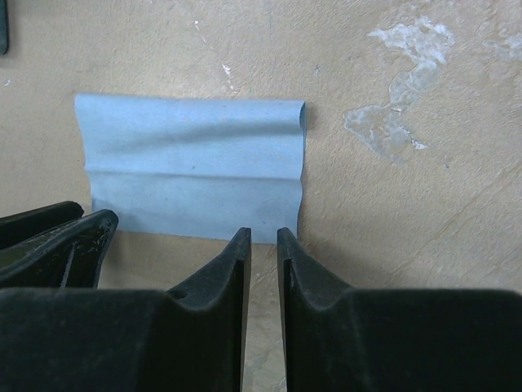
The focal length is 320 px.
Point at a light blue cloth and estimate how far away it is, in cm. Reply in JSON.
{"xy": [192, 167], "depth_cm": 17.7}
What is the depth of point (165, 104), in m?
0.172
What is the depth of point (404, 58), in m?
0.137
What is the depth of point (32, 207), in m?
0.223
